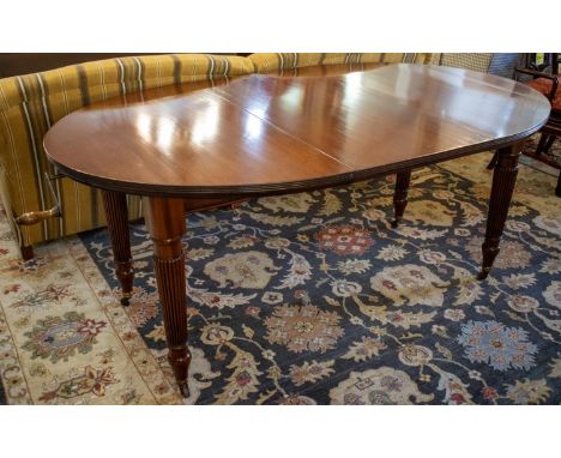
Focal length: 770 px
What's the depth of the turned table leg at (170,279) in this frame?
About 261.8 cm
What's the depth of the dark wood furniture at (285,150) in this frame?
About 261.2 cm
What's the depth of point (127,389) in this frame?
About 288.1 cm
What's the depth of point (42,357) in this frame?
About 301.0 cm
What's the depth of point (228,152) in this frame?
About 257.5 cm
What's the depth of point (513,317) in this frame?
About 329.1 cm
